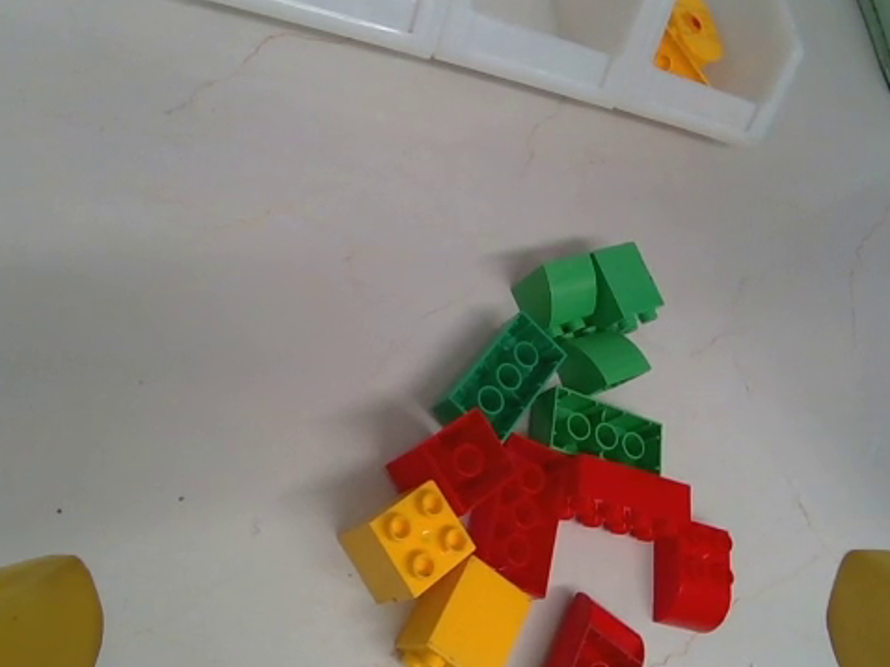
Operator: Is the yellow lego near (x=414, y=543) still farther away than 10 in along the line the tool tip is pointing? Return a boolean.
Robot: False
Operator: Should the jaws be shifted right to match up with the green lego near (x=505, y=381)? Return a boolean.
Robot: True
Operator: What's the along-axis gap between the gripper tips and the green lego near (x=505, y=381) (inches)? Number only.
Robot: 8.7
Operator: What lateral offset do the fingertips have to make up to be aligned with the yellow lego near (x=414, y=543) (inches)?
Robot: left 0.6
